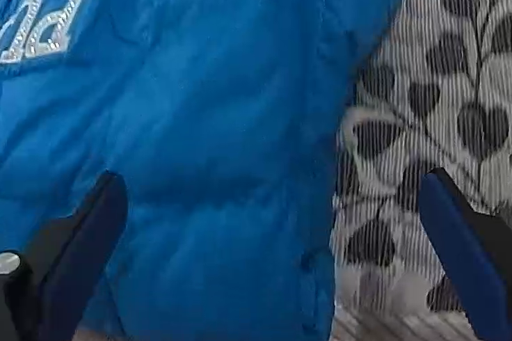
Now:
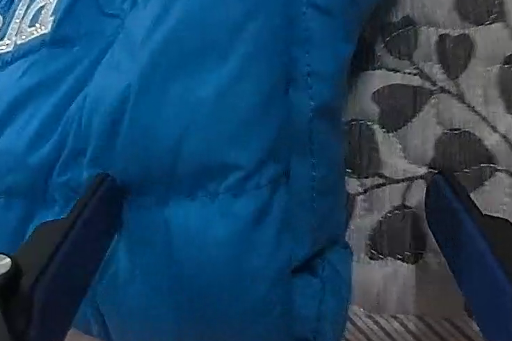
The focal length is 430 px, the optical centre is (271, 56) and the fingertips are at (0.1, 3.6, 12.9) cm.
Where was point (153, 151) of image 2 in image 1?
[184, 168]
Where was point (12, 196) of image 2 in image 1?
[29, 202]
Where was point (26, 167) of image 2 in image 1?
[48, 176]
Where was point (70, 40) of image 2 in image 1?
[88, 62]
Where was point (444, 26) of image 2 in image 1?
[417, 74]
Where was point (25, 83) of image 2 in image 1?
[44, 98]
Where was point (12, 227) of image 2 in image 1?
[25, 230]
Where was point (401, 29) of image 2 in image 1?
[380, 74]
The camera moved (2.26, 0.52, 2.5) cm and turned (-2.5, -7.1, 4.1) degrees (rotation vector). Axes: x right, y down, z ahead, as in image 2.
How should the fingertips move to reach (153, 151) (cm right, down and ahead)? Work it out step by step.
In image 1: (184, 168)
Lens distortion: small
With the camera's turn undone = (184, 168) rotated by (2.5, 7.1, -4.1) degrees = (246, 150)
Parallax in x = 246 - 153 = 93 px
Pixels from centre = 246 - 271 = -25 px
Depth = (focal length * move right - pixels from centre * move ahead) / parallax = (430 * 2.26 - (-25) * 2.5) / 93 = (971.8 - (-62.5)) / 93 = 1034.3 / 93 = 11.1 cm
Right of the camera: about -3.2 cm
Down from the camera: about 2.6 cm
From the fingertips = (right, down, depth) - fingertips = (-3.2, 2.6, 11.1) - (0.1, 3.6, 12.9) = (-3.3, -1.0, -1.8) cm
Between the fingers? maybe
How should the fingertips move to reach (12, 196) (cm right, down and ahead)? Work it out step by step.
In image 1: (29, 202)
Lens distortion: too large to triangulate
Depth by eye: about 14.8 cm
Right of the camera: about -10.8 cm
Down from the camera: about 5.8 cm
From the fingertips = (right, down, depth) - fingertips = (-10.8, 5.8, 14.8) - (0.1, 3.6, 12.9) = (-10.9, 2.2, 1.9) cm
Between the fingers? no
